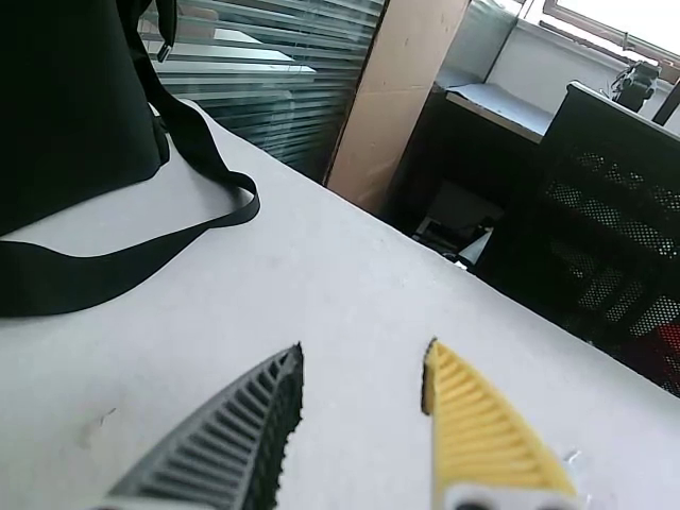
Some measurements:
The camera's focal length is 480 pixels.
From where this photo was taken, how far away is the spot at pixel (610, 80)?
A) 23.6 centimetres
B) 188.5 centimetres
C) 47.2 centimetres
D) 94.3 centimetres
B) 188.5 centimetres
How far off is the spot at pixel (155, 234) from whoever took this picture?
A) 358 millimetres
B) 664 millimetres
A) 358 millimetres
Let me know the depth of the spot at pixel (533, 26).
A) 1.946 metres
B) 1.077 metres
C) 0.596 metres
A) 1.946 metres
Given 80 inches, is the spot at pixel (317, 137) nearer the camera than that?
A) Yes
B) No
A) Yes
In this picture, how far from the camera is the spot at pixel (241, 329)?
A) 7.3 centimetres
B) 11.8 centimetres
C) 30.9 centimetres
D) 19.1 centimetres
C) 30.9 centimetres
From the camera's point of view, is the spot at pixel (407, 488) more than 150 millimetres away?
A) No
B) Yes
B) Yes
